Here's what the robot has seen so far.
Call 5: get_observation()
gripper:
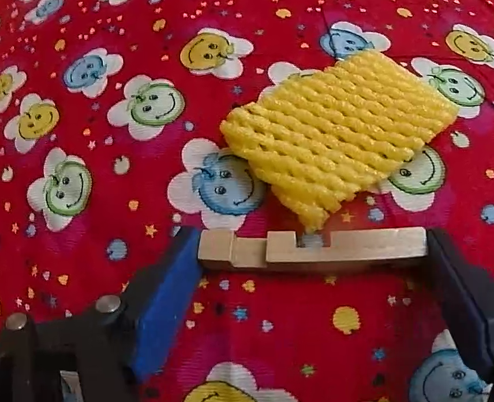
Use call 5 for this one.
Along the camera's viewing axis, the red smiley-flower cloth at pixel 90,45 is 18.8 cm out.
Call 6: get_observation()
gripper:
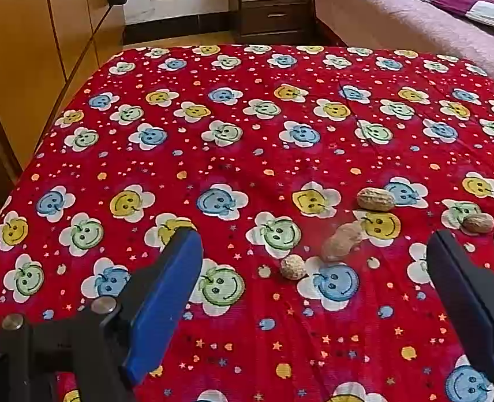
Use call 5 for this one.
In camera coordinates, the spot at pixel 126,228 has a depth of 13.3 cm.
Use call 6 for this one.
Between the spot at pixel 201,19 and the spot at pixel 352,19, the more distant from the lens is the spot at pixel 201,19.
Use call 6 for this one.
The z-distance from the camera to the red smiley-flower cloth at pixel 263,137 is 32.4 cm.
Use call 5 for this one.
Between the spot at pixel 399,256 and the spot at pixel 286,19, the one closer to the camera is the spot at pixel 399,256.
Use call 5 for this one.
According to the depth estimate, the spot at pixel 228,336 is 11.2 cm from the camera.
